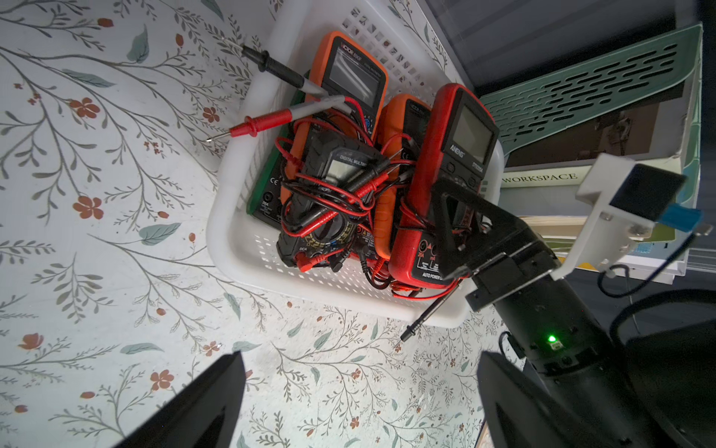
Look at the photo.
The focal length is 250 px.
the white perforated plastic basket seen at [247, 257] ahead of fingertips along the approach axis	4.1 inches.
L/R offset from the jaws to the white perforated plastic basket seen at [247, 257]	Left 3.4 inches.
